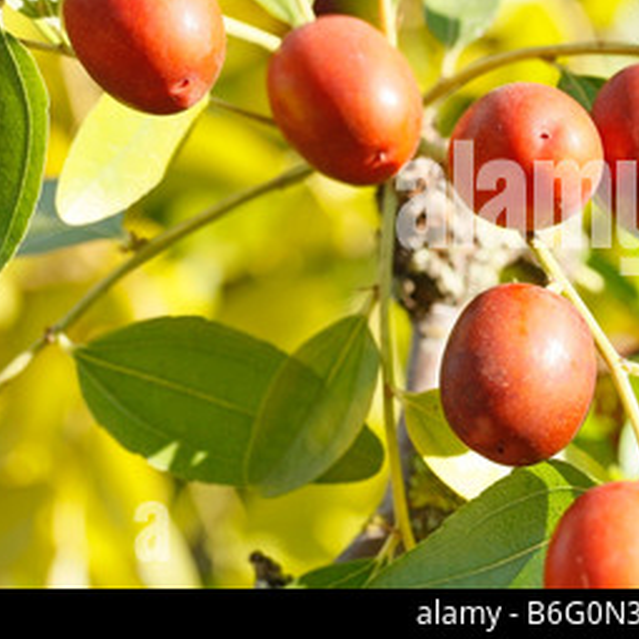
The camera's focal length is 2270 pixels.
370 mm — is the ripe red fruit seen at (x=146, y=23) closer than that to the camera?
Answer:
yep
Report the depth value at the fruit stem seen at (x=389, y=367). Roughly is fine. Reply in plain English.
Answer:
330 mm from the camera.
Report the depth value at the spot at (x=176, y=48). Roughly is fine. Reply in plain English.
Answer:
Roughly 297 mm.
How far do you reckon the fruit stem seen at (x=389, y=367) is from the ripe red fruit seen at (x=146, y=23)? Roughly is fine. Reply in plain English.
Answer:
Roughly 66 mm in a straight line.
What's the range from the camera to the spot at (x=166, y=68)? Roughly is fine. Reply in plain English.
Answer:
Looks like 297 mm.
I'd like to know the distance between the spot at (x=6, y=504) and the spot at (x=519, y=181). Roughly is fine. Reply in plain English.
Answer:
Around 192 mm.
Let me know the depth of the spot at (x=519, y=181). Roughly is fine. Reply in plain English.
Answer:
About 295 mm from the camera.
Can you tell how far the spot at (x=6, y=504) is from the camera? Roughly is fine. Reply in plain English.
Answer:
Somewhere near 446 mm.
